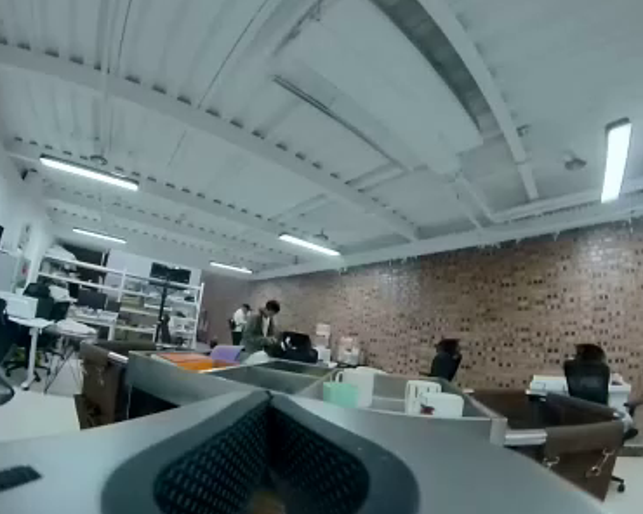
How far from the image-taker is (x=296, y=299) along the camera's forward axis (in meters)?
5.296

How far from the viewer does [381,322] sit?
423.7 cm

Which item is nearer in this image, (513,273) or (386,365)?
(513,273)

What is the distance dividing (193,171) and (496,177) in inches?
136.62

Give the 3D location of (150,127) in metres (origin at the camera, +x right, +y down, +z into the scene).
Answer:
(-1.668, -1.334, 2.133)

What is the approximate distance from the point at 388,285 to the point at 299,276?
1.885 meters

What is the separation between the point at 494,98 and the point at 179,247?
4795 millimetres

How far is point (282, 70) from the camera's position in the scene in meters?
1.438

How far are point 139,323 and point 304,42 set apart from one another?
15.563ft

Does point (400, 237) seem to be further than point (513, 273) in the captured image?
Yes

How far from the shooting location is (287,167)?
254.8 cm

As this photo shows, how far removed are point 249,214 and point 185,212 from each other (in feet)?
3.560

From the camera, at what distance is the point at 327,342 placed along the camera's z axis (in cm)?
468.4

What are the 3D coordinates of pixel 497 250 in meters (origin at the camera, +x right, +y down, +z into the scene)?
(2.369, -0.094, 3.273)

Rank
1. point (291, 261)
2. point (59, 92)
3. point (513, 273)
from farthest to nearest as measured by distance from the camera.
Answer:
point (291, 261), point (513, 273), point (59, 92)

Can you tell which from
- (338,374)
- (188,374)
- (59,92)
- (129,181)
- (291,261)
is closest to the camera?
(188,374)

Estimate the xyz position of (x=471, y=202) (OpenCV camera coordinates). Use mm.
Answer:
(1705, -616, 2811)

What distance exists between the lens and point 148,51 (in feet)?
4.435

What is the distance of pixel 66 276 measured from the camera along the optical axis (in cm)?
323.6

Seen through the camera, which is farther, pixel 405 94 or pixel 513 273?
pixel 513 273

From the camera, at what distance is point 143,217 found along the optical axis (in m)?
3.772

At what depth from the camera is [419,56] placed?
121.9 centimetres

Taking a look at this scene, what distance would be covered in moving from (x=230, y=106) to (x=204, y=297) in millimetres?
3609
